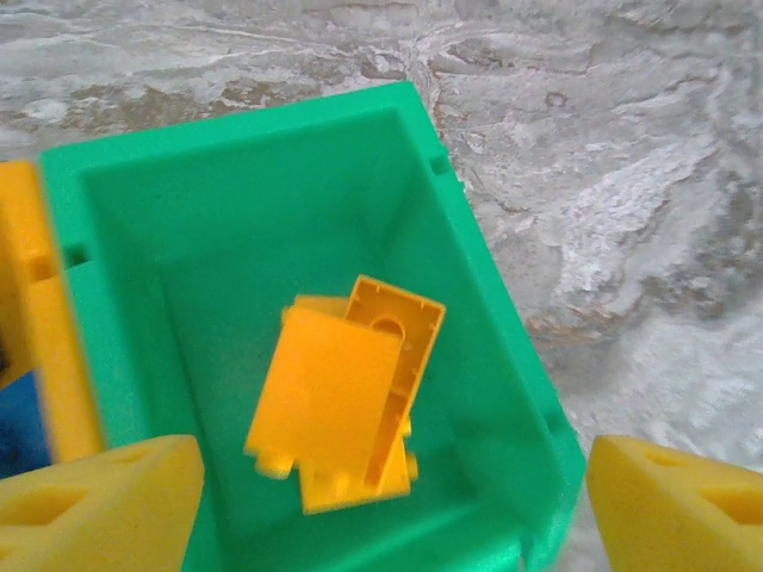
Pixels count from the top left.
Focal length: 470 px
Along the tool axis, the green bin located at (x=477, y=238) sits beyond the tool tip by 7.5 cm.
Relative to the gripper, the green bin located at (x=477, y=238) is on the right.
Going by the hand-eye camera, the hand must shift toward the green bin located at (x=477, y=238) up.
